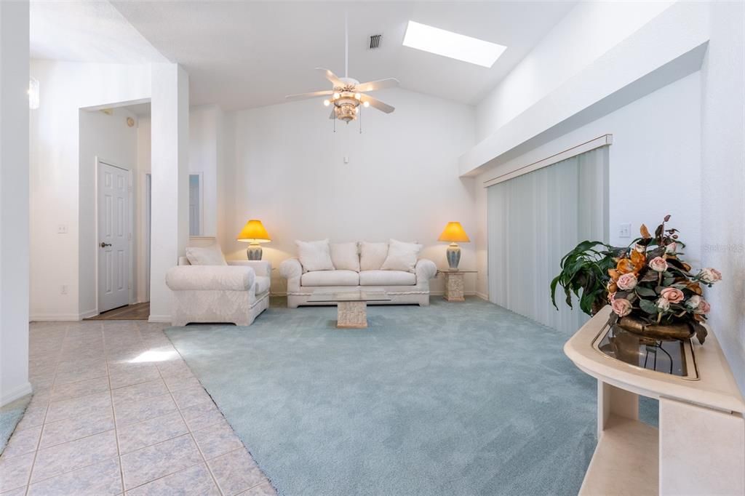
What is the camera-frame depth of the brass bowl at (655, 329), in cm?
106.1
